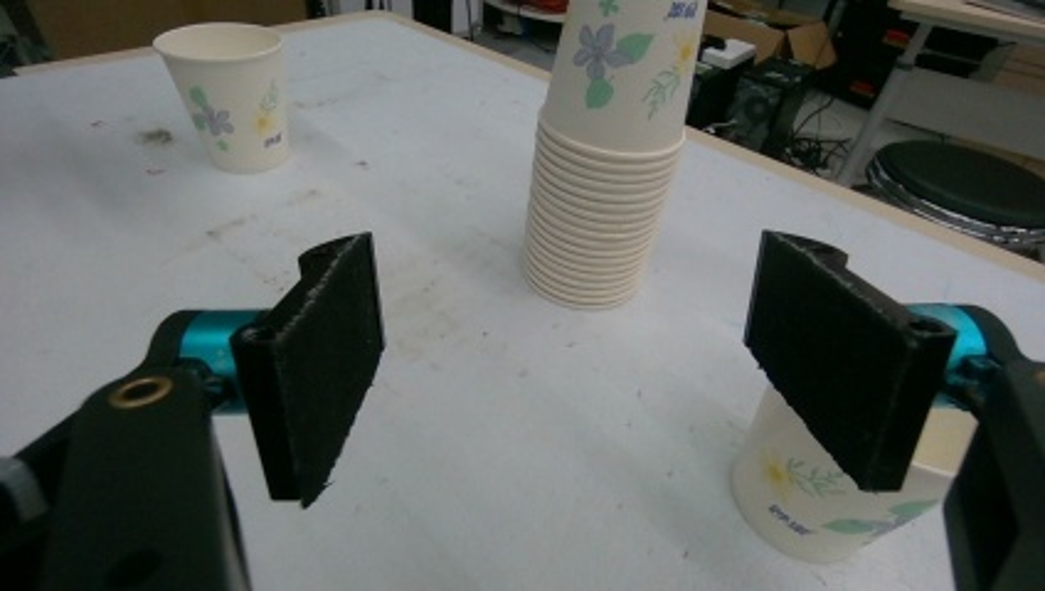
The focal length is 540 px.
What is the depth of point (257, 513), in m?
0.197
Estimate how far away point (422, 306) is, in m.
0.287
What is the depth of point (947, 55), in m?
1.869
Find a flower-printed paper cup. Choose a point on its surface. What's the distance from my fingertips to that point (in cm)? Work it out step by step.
Where the fingertips would meet: pixel (564, 325), depth ~ 11.2 cm
Flower-printed paper cup: pixel (629, 43), depth ~ 21.0 cm
Forward = object depth - fingertip depth = 21.0 - 11.2 = 9.8 cm
Right of the fingertips ~ 3.3 cm
Down from the fingertips ~ -10.6 cm
Total distance = sqrt(forward**2 + right**2 + down**2) = sqrt(9.8**2 + 3.3**2 + (-10.6)**2) = 14.8 cm
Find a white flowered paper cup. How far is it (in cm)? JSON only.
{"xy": [804, 506], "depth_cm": 18.2}
